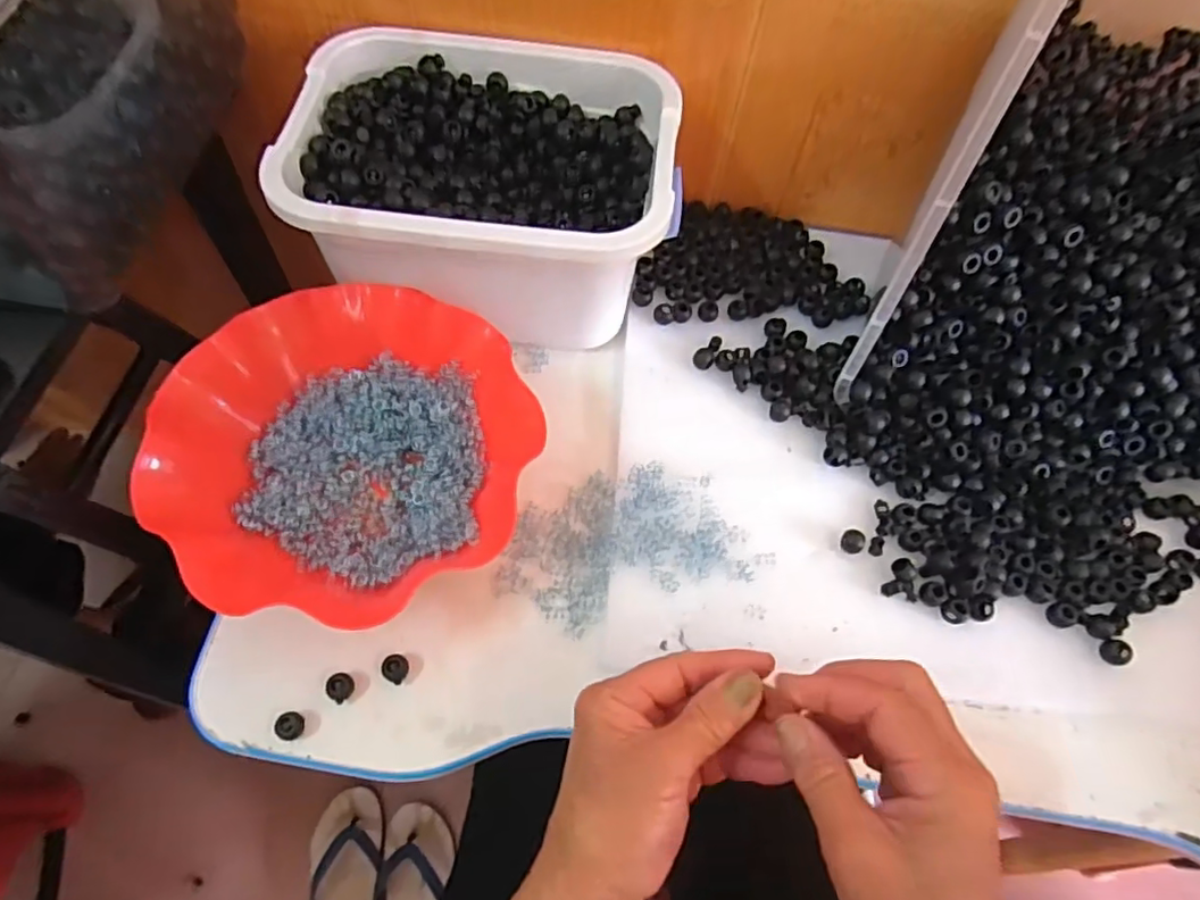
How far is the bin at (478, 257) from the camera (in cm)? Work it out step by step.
Edges: (258, 182), (673, 182)
Real size ≈ 29.6 cm
Apparent size = 673 − 258 = 415 px
Focal length ≈ 670 px
Depth = focal length × real size ÷ apparent size = 670 × 29.6 ÷ 415 = 47.8 cm
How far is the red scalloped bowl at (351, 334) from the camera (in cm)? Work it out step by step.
Edges: (136, 452), (542, 452)
Real size ≈ 25.5 cm
Apparent size = 542 − 136 = 406 px
Depth = focal length × real size ÷ apparent size = 670 × 25.5 ÷ 406 = 42.1 cm
